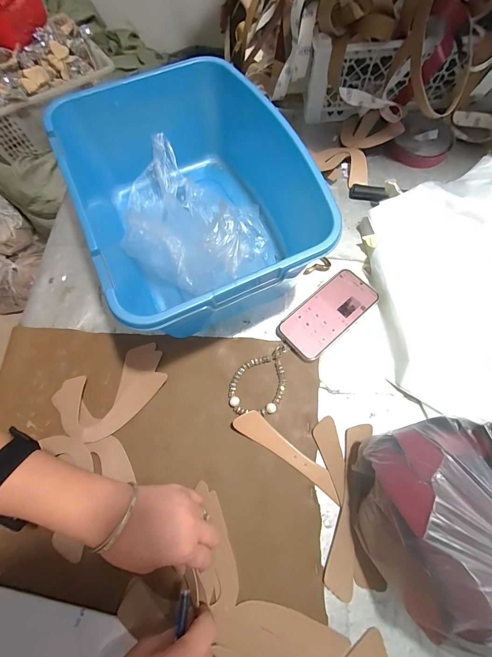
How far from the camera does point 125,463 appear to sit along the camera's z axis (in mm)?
366

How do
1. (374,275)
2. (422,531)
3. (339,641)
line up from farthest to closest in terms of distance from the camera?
(374,275) > (339,641) > (422,531)

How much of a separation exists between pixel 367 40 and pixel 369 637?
817 mm

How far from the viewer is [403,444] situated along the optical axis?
304 mm

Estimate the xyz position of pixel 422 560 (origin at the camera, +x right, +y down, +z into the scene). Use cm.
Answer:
(15.5, 20.3, 24.7)

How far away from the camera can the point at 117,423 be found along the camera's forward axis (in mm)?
378

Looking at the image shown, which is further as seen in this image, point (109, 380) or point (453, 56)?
point (453, 56)

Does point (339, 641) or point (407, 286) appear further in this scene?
point (407, 286)

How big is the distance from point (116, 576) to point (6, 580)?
0.13 m

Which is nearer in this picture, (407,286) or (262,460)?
(262,460)

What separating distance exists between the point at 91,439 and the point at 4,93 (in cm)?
105.5

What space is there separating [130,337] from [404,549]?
0.40 meters

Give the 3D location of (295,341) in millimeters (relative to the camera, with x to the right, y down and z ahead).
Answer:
(73, 19, 411)

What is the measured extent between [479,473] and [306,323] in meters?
0.25

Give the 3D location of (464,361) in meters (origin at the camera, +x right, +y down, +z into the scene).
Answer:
(0.312, 0.047, 0.402)

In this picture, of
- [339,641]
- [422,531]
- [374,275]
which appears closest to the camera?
[422,531]

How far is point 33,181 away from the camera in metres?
0.98

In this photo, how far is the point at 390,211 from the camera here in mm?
456

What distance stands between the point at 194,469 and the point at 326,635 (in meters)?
0.23

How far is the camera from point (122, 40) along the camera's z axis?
3.965 ft

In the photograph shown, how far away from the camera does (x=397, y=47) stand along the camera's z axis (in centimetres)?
45.2

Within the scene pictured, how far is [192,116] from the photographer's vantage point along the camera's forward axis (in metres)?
0.46

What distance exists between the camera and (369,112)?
0.52 m
